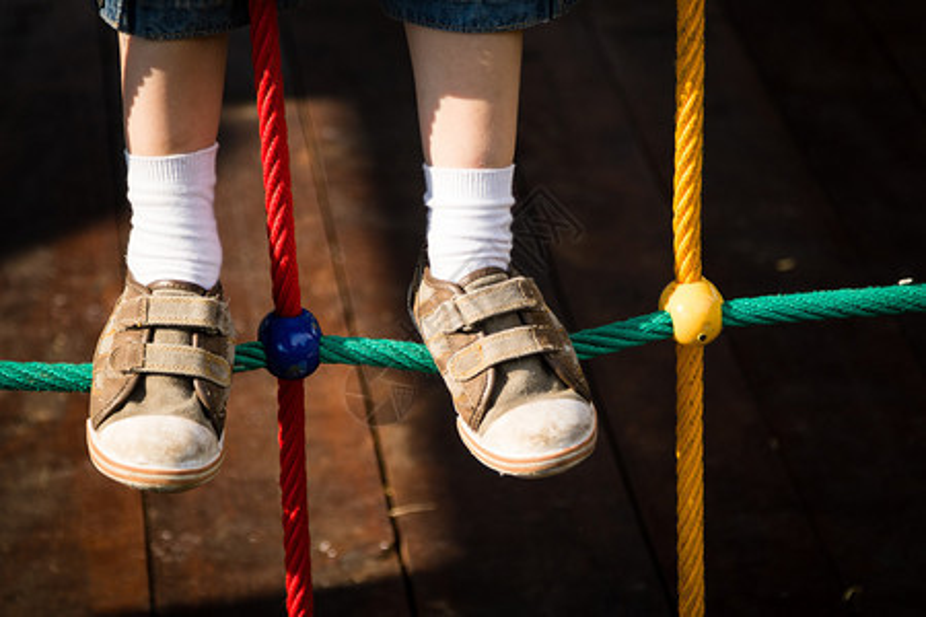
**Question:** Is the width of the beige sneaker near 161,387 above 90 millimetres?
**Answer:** No.

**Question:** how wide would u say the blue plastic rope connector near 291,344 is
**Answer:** Approximately 35 millimetres.

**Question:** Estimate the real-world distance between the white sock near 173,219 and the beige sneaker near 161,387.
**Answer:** Approximately 95 millimetres.

